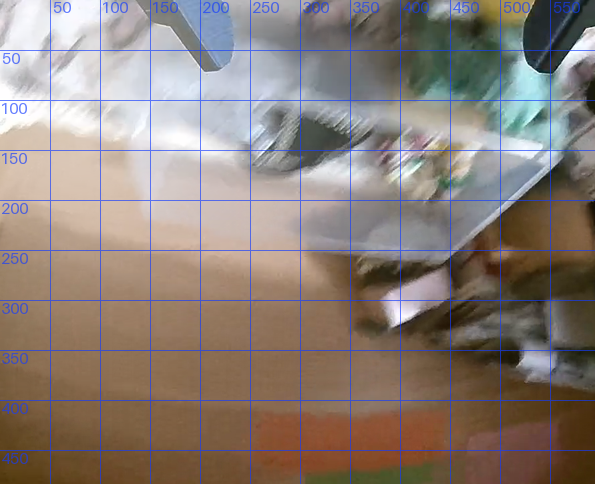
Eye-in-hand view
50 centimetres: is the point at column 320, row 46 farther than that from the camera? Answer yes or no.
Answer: no
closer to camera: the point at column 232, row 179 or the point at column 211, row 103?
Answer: point at column 211, row 103
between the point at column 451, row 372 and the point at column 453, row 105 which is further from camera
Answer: point at column 451, row 372
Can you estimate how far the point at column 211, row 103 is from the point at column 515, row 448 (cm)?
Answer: 49.8
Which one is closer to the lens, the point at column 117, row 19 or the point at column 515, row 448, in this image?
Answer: point at column 117, row 19
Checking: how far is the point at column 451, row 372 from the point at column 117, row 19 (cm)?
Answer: 47.6
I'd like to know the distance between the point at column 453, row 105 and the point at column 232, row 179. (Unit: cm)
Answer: 20.5
